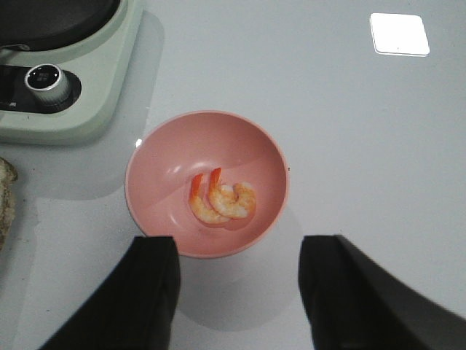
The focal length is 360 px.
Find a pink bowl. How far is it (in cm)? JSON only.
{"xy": [196, 142], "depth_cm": 34.8}
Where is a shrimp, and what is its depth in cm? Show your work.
Position in the image: (238, 207)
Edges: (209, 184), (254, 209)
Size in pixels = √((254 - 209)² + (209 - 184)²) = 51 px
Real size ≈ 4.9 cm
Distance = focal length × real size / size in pixels = 360 × 4.9 / 51 = 34.6 cm
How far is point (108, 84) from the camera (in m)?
0.341
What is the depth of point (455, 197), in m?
0.358
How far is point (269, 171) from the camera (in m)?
0.328
